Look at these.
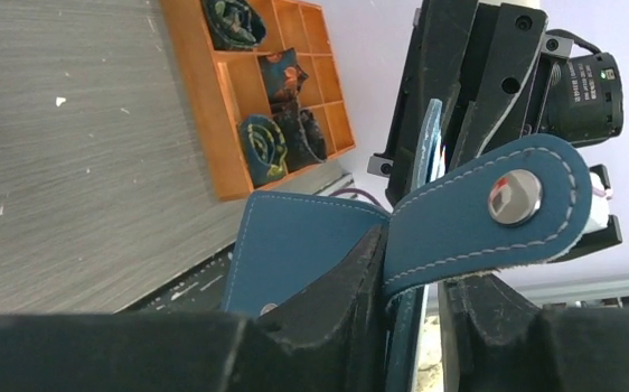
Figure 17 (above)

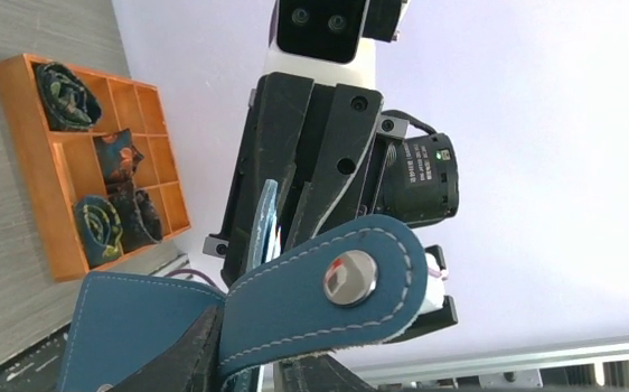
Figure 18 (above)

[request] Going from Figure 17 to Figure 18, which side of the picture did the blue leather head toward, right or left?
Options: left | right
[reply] left
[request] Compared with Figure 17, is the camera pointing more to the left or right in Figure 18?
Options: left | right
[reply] right
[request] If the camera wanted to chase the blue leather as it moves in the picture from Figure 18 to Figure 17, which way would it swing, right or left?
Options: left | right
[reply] right
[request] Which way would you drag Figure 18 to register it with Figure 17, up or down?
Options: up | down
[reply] up
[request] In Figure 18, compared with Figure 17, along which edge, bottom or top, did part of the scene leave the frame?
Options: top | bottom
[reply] bottom
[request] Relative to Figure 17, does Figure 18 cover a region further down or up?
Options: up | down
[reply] up
